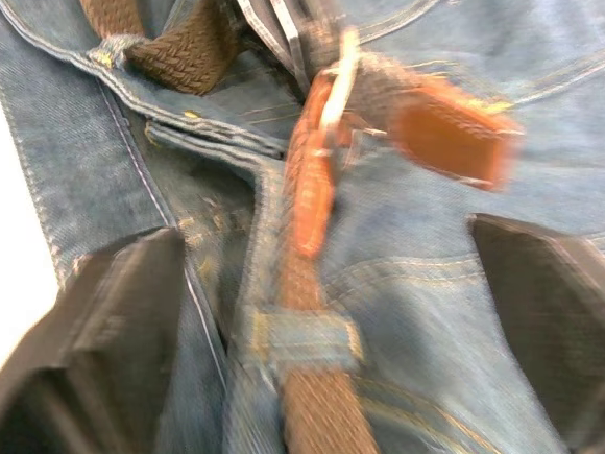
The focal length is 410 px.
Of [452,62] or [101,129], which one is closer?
[101,129]

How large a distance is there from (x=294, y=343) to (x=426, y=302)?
5.6cm

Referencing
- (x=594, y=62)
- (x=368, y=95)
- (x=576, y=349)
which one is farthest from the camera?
(x=594, y=62)

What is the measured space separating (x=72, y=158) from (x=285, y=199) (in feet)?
0.280

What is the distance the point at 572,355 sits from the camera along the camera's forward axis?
6.8 cm

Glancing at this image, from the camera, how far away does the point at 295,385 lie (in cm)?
8.2

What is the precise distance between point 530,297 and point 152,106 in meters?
0.123

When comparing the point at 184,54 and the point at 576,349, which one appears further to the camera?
the point at 184,54

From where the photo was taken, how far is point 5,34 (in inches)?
6.45

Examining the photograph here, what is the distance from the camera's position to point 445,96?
117 mm

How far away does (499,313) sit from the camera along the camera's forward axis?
9.0 centimetres

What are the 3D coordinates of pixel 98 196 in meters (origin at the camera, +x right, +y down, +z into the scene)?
(-0.068, -0.010, 0.134)

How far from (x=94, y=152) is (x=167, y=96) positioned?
0.107 feet

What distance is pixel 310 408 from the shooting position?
3.14 inches

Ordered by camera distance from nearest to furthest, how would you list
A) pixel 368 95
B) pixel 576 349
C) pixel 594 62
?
1. pixel 576 349
2. pixel 368 95
3. pixel 594 62

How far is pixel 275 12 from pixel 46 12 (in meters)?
0.105

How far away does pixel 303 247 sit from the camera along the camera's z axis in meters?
0.099

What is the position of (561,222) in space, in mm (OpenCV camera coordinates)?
(102, -2, 162)

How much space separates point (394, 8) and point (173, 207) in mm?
160

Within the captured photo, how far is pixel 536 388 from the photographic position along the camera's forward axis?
0.077 metres

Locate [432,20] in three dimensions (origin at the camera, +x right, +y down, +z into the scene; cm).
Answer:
(6.7, -10.6, 21.0)

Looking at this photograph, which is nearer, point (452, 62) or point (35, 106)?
point (35, 106)

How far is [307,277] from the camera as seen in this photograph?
0.096 m
